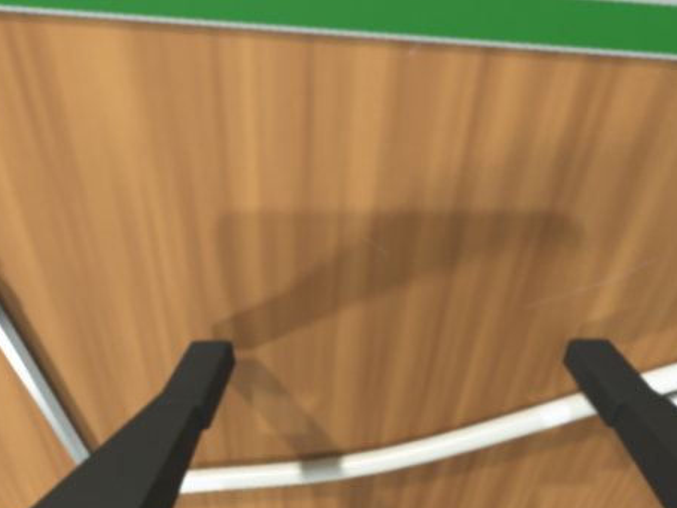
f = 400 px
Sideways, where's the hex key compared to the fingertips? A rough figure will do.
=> 9 cm to the left
